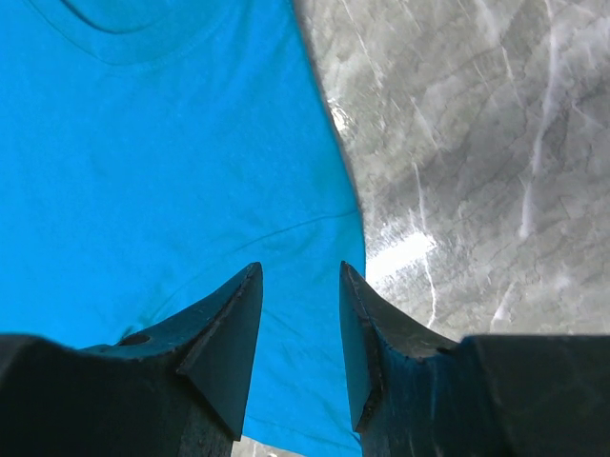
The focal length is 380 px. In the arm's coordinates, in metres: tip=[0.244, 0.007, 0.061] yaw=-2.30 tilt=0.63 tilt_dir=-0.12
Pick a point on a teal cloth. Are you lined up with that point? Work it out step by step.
Teal cloth: at (170, 156)
Spot straight below the gripper: (343, 228)
Offset right in the image: about -0.107 m
Offset up in the image: about 0.031 m
Image right, in the arm's axes = (cos(yaw), sin(yaw)) = (cos(-2.30), sin(-2.30)) = (-0.666, -0.746)
Image up, in the arm's axes = (-sin(yaw), cos(yaw)) = (0.746, -0.666)
Move = offset right * image right + offset up * image up = -0.107 * (-0.666, -0.746) + 0.031 * (0.746, -0.666) = (0.094, 0.059) m
New position = tip + move = (0.244, 0.007) + (0.094, 0.059) = (0.338, 0.066) m
Length of the move = sqrt(0.094^2 + 0.059^2) = 0.111 m
Lined up (within 0.02 m)? 0.111 >= 0.02, so no
